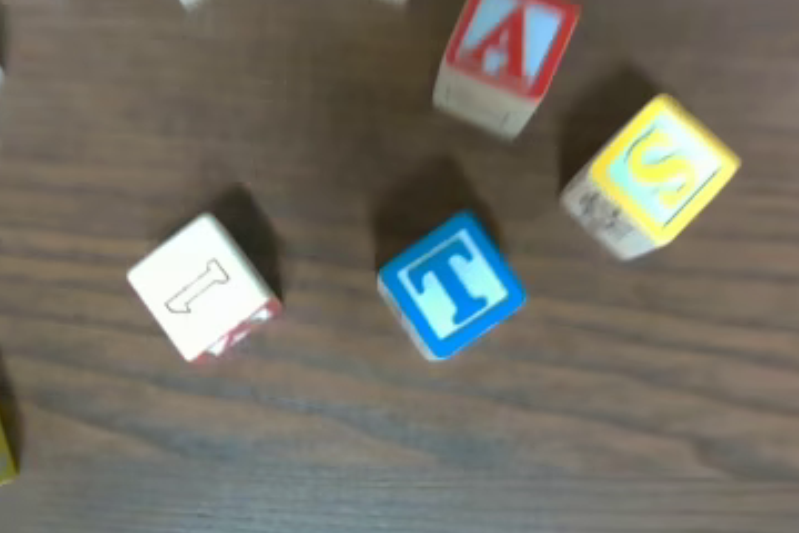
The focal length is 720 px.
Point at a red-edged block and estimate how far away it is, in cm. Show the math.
Location: (516, 25)
Endpoints: (462, 13), (560, 55)
Size in the image = √((560 − 462)² + (55 − 13)²) = 107 px
True size ≈ 2.9 cm
Distance = focal length × true size / size in the image = 720 × 2.9 / 107 = 19.5 cm
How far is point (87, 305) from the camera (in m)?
0.23
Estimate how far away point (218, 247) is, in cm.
20.0
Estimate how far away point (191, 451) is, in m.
0.23
